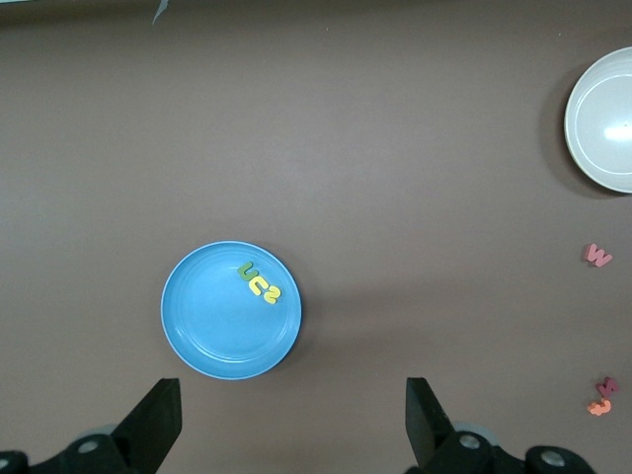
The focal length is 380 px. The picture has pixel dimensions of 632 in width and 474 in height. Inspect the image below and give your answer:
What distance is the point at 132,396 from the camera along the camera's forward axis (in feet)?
1.874

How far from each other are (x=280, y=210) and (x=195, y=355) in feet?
0.798

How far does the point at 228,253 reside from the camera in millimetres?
546

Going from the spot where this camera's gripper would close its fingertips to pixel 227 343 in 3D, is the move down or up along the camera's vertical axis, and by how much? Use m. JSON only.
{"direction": "down", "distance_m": 0.086}

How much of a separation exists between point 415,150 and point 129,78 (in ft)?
1.388

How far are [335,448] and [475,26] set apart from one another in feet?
2.128

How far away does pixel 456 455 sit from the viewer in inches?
3.87

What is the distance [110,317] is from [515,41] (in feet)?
2.333

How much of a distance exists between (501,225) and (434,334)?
18.5 cm

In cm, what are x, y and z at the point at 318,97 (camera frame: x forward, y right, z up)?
(54.5, -0.1, 20.5)

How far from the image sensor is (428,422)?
0.387ft

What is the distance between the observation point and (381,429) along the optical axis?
0.570m

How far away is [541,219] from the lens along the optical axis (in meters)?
0.550

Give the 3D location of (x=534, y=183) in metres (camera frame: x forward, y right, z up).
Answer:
(0.548, 0.311, 0.084)

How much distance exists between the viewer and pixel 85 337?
1.861 feet

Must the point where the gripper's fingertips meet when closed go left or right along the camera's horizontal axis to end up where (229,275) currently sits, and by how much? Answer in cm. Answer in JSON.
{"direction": "left", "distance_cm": 11.9}

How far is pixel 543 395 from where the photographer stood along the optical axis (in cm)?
56.4

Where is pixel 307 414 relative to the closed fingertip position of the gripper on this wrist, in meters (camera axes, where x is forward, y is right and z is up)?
(0.405, -0.007, -0.196)

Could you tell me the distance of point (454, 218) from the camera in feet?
1.809

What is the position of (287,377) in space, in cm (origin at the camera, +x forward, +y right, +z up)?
(56.7, -4.6, -20.2)

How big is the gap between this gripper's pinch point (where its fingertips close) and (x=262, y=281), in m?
0.392

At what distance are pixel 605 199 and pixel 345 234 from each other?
0.380 meters
